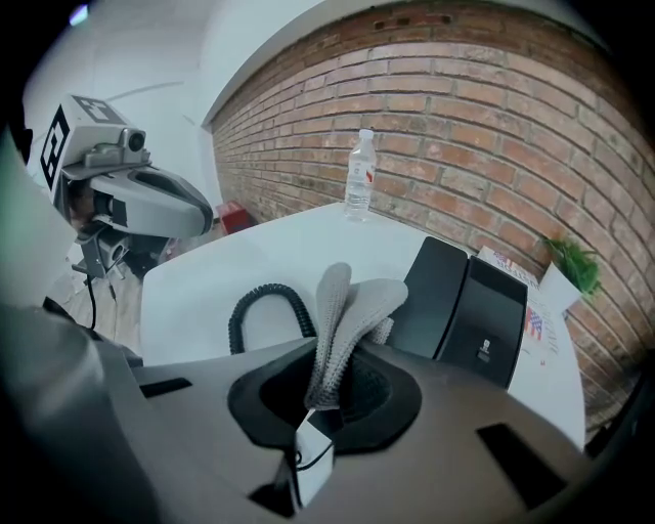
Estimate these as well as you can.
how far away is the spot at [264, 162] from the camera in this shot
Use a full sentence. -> The photo places the spot at [264, 162] at a depth of 81.4 cm.
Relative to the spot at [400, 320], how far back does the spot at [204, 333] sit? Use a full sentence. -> From the viewpoint, the spot at [204, 333] is farther than the spot at [400, 320] by approximately 3.4 cm.
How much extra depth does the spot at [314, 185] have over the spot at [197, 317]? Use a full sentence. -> The spot at [314, 185] is more remote from the camera than the spot at [197, 317] by 46.5 cm.
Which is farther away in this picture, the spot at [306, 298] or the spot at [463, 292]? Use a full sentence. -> Given the spot at [306, 298] and the spot at [463, 292], the farther one from the lens is the spot at [306, 298].
